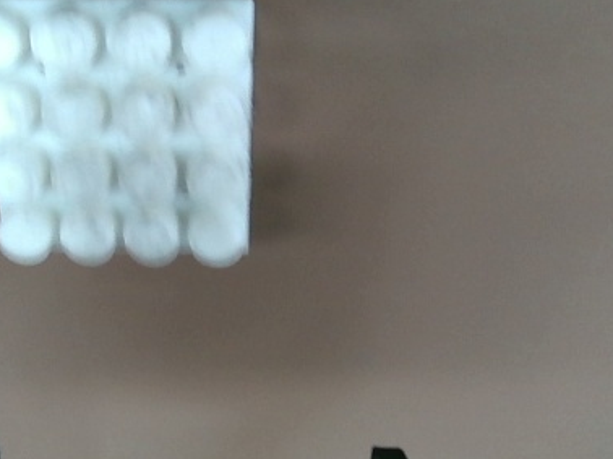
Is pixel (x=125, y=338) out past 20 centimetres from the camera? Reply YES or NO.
YES
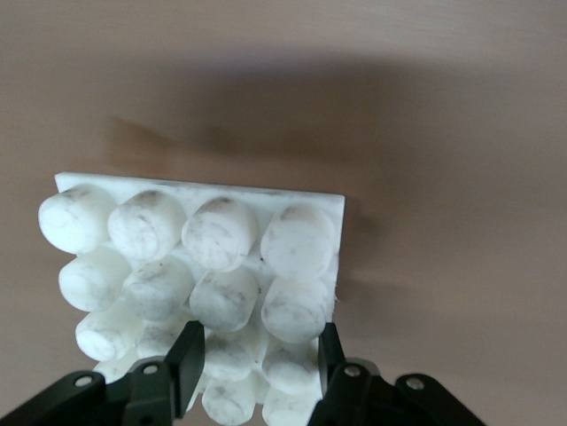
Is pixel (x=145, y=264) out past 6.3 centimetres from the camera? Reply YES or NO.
YES
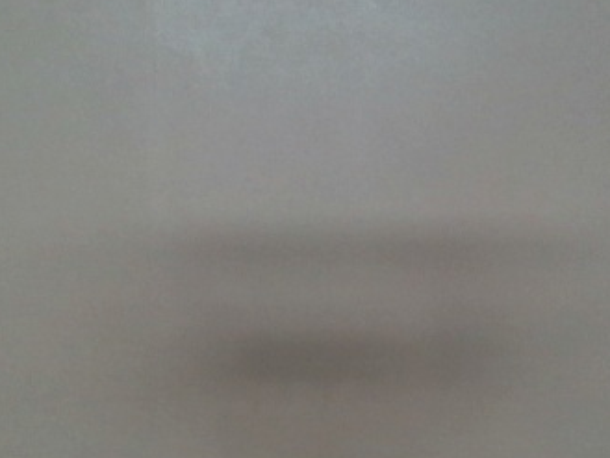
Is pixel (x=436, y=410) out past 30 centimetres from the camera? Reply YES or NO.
YES
